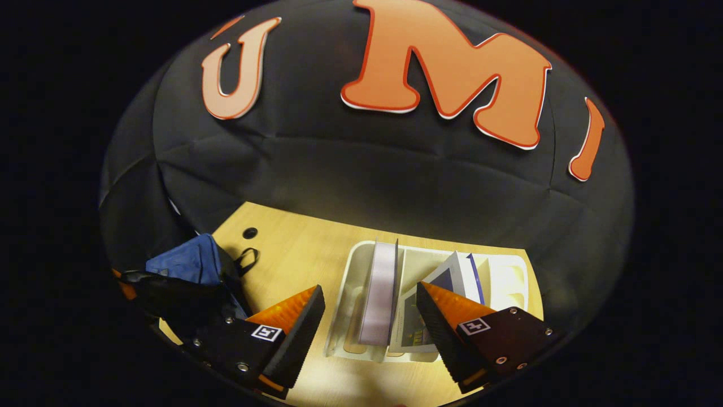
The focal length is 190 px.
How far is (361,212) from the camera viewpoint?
47.1 centimetres

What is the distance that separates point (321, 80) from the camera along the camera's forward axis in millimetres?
201

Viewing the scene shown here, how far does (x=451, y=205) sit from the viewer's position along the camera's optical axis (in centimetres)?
36.7

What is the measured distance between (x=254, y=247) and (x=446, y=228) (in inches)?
21.16

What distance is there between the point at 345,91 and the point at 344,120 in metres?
0.058

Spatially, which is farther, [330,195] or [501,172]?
[330,195]

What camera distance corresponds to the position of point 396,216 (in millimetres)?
450

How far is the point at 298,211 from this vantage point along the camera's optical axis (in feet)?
1.738

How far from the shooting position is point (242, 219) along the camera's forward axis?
50.8cm

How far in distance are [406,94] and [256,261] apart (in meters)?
0.527

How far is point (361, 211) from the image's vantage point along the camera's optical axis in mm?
466

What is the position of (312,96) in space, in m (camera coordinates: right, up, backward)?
(-0.079, 0.200, -0.227)

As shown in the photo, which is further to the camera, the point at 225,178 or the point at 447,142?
the point at 225,178

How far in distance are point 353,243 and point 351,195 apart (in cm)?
16.6

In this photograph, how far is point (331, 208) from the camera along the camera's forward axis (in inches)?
19.05

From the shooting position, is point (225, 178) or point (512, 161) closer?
point (512, 161)

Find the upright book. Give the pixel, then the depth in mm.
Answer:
[380, 294], 188 mm

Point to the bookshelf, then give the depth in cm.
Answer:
[508,272], 23.2 cm

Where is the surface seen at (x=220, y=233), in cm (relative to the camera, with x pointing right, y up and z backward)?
(-46.7, -9.5, -44.8)
